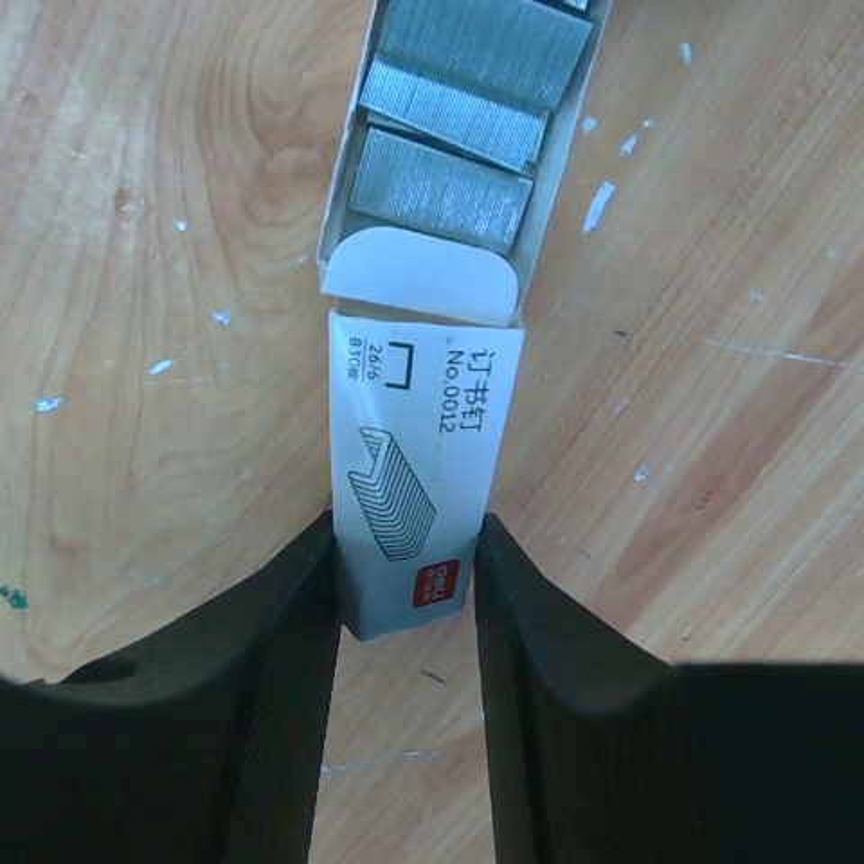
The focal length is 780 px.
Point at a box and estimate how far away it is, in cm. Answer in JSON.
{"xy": [476, 63], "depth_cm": 10.5}
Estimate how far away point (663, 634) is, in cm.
17.5
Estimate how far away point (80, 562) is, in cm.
15.0
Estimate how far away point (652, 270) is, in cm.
13.6
